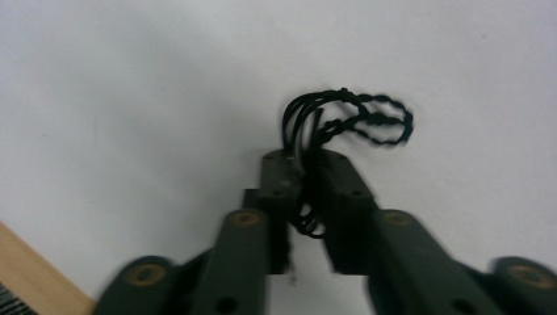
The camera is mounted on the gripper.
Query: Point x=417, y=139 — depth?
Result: 10.6 centimetres
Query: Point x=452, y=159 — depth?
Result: 10.8 centimetres
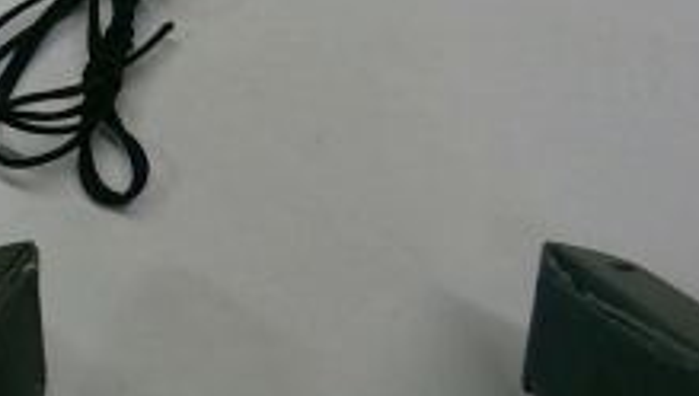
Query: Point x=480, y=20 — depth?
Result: 14.9 centimetres
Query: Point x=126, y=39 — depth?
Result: 13.1 centimetres
